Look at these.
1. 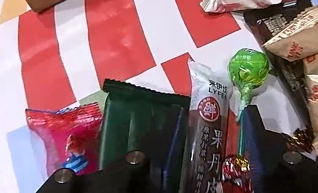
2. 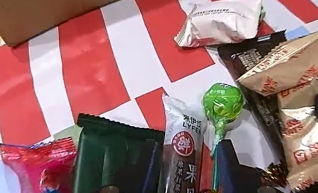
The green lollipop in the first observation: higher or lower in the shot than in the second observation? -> Higher
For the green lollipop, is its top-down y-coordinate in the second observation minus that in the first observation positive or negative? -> Positive
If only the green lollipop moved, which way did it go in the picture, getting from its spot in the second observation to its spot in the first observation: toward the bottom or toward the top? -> Toward the top
